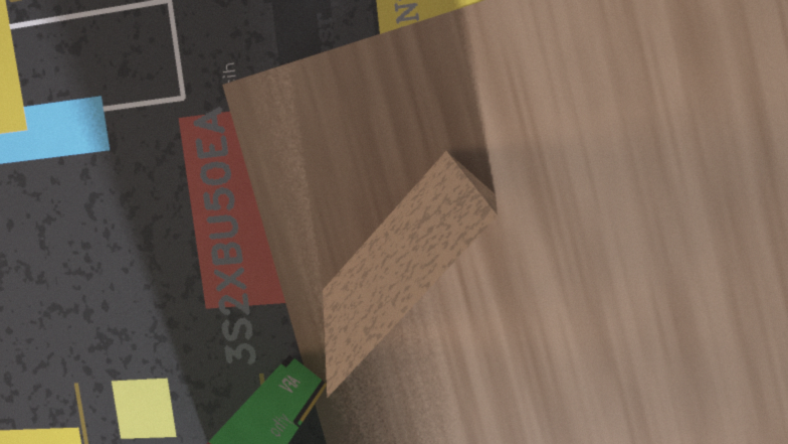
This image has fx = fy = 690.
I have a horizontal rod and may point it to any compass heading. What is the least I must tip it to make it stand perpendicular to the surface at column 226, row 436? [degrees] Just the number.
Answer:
0
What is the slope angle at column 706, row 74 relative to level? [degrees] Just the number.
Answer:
0
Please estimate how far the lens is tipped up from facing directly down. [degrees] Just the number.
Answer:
10
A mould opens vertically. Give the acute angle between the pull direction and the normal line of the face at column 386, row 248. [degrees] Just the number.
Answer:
71
